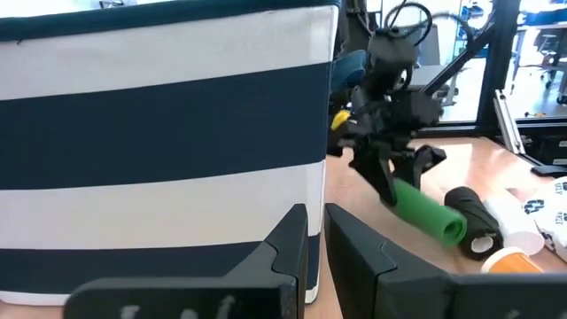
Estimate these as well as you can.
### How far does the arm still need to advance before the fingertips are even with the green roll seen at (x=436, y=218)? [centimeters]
~17.3cm

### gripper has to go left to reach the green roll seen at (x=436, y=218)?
No

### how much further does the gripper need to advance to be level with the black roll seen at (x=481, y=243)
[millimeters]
~165mm

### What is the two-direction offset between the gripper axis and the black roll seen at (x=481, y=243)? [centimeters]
Right: 20.2cm; down: 13.3cm

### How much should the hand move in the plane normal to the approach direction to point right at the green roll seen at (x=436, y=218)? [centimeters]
Right: 15.2cm; down: 10.7cm

